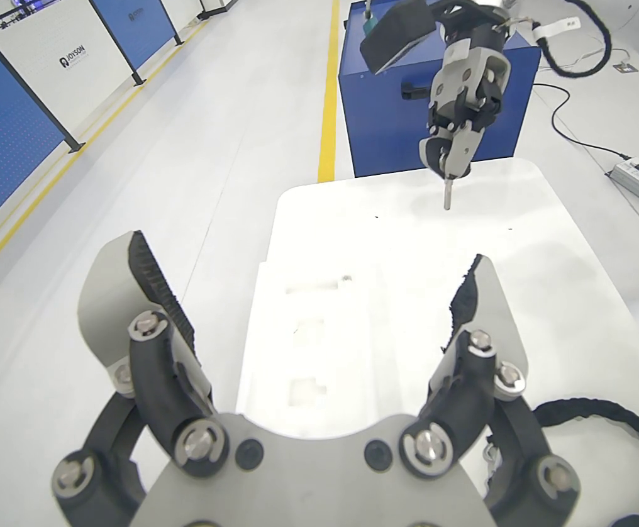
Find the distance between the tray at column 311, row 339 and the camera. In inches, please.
Looks like 19.0 inches.
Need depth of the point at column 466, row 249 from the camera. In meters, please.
Maybe 0.552 meters.
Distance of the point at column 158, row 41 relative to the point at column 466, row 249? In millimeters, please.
My estimate is 5166 millimeters.
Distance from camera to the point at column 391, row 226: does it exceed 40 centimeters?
Yes.
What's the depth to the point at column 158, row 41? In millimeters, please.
3856 millimeters.
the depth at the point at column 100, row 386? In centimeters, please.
About 120.9 centimeters.
